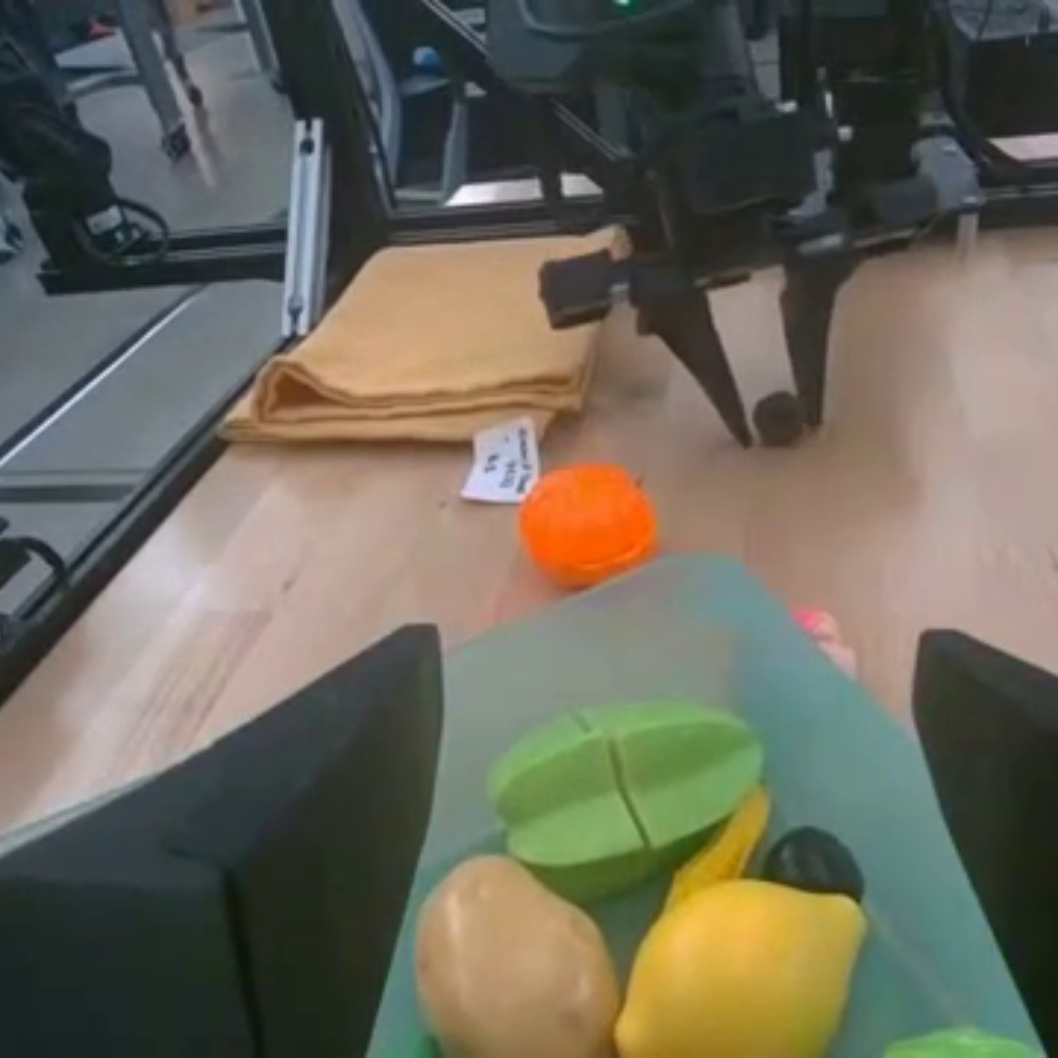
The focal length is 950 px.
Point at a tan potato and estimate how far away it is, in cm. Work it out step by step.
Position in the image: (521, 997)
Opposite edges: (415, 956), (609, 956)
Size in the image = 609 - 415 = 194 px
Real size ~ 4.6 cm
Distance from the camera = focal length * real size / size in the image = 950 * 4.6 / 194 = 22.5 cm
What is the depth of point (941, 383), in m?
0.457
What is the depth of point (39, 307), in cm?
314.1
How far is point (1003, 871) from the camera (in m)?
0.087
